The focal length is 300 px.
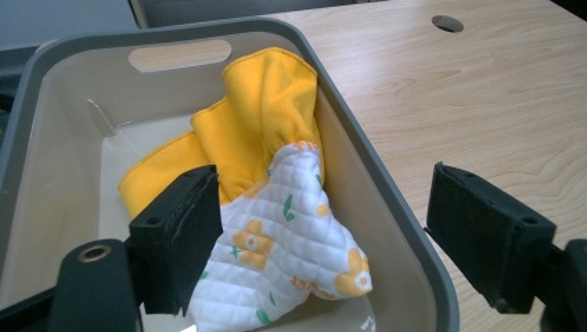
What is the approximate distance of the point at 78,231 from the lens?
7.75 inches

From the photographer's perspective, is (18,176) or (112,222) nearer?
(18,176)

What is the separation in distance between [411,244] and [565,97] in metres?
0.373

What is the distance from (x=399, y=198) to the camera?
0.159 meters

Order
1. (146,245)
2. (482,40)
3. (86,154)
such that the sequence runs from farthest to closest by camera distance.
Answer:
1. (482,40)
2. (86,154)
3. (146,245)

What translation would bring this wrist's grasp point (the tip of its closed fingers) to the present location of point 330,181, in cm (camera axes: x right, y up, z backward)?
(1.7, -0.4, -11.0)

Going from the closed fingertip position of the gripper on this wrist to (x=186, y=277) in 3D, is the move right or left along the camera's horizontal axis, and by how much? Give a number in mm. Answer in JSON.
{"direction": "left", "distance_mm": 36}

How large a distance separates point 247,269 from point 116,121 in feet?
0.626

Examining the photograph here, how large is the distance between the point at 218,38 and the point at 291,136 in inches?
5.35

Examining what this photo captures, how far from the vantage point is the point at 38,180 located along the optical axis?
0.171 meters

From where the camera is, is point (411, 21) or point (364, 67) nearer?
point (364, 67)

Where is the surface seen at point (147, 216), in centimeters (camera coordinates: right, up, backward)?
(-3.3, -1.1, -6.8)

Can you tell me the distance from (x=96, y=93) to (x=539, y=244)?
0.965ft

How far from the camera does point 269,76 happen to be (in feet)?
0.637

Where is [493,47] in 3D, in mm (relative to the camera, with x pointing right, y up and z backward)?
(285, 170, -426)

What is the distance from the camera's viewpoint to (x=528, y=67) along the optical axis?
1.325 feet

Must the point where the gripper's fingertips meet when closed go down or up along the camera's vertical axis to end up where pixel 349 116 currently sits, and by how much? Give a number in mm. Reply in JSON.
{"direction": "up", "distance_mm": 39}

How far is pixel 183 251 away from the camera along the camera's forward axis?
7.1 cm

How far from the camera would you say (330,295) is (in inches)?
6.09

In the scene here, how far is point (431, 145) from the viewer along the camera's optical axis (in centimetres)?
30.5

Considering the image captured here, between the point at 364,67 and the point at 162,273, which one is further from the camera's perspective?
the point at 364,67

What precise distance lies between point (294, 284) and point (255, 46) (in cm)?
20.4

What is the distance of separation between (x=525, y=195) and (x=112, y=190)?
365mm

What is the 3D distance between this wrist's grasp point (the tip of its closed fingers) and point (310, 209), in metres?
0.045

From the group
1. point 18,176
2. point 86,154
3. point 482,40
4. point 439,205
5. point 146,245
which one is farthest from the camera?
point 482,40

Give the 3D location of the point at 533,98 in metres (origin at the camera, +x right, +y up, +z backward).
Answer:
(0.293, 0.082, -0.363)

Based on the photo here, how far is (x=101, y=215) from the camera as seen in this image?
9.08 inches
